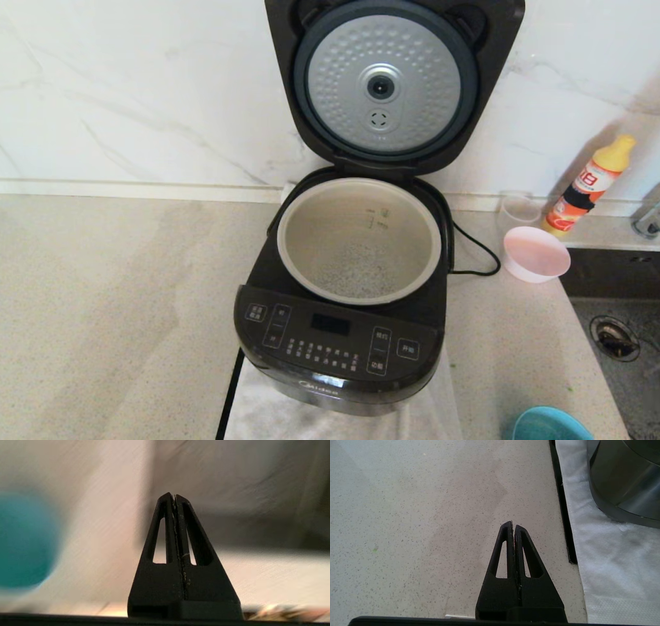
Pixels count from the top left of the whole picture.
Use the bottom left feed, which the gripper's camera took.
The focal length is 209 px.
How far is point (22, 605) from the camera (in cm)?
30.2
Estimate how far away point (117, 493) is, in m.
0.289
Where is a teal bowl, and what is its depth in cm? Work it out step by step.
Position in the image: (1, 542)
Edges: (2, 495), (2, 587)
Apparent size = 587 - 495 = 92 px
Physical size ≈ 12.1 cm
Distance from the camera = focal length · physical size / apparent size = 209 · 12.1 / 92 = 27.5 cm
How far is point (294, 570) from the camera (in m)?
0.356
